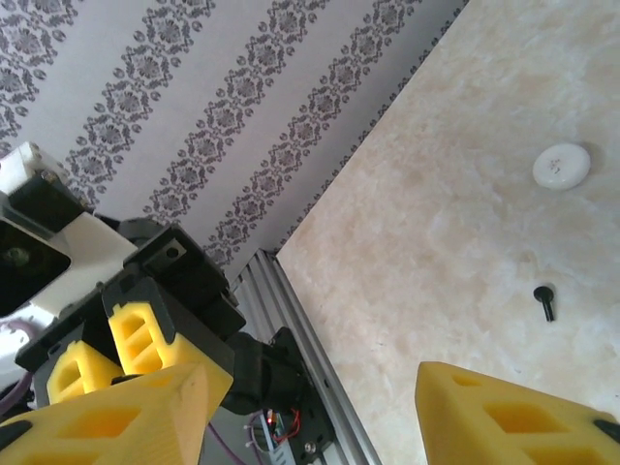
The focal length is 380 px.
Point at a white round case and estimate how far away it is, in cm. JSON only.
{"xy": [561, 166], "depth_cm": 37.1}
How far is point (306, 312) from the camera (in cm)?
60.0
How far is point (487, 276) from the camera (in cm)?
40.4
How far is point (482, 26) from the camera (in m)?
0.559
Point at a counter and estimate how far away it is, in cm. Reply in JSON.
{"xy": [465, 242], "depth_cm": 43.9}
